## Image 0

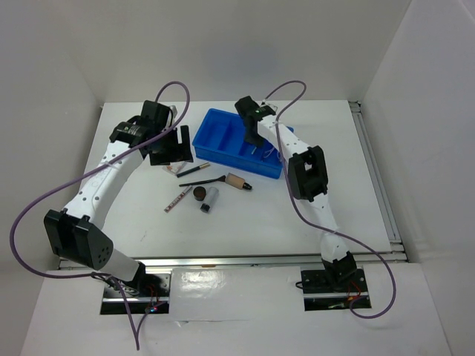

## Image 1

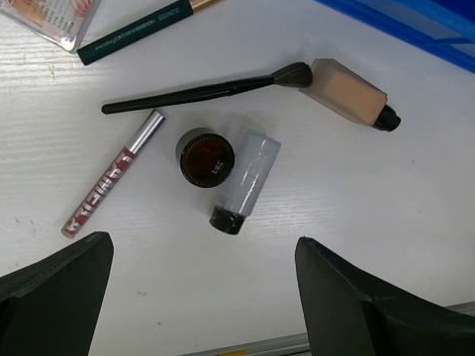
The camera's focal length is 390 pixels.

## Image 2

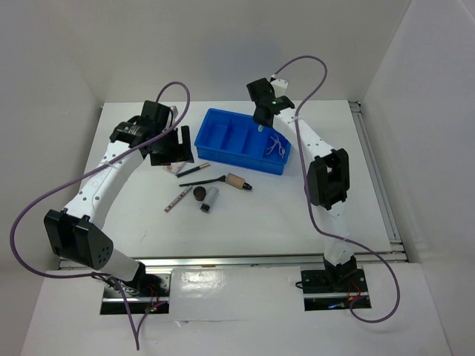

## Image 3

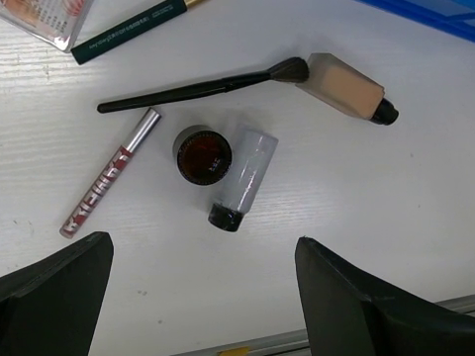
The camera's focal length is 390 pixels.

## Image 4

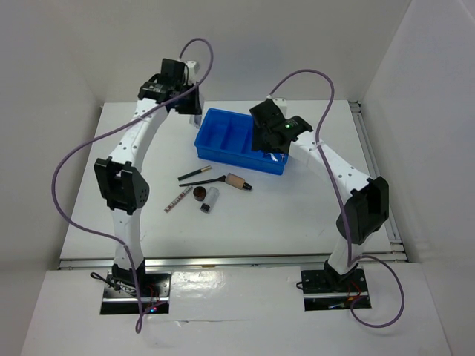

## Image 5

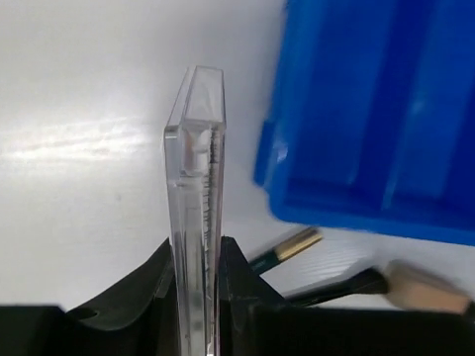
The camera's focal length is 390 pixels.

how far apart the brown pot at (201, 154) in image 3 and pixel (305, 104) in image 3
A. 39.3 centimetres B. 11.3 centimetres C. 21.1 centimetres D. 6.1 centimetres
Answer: B.
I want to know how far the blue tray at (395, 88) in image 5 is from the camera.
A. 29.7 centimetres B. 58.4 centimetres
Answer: A.
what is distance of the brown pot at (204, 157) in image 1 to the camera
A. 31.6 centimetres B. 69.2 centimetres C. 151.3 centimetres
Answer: A.
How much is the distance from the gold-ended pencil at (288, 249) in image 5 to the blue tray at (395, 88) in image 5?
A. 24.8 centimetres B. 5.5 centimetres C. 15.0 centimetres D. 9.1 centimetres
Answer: C.
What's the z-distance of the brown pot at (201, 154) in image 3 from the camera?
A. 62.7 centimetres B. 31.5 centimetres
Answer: B.
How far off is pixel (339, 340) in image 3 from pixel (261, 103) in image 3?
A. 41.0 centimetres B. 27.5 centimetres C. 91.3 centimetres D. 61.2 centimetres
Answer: B.
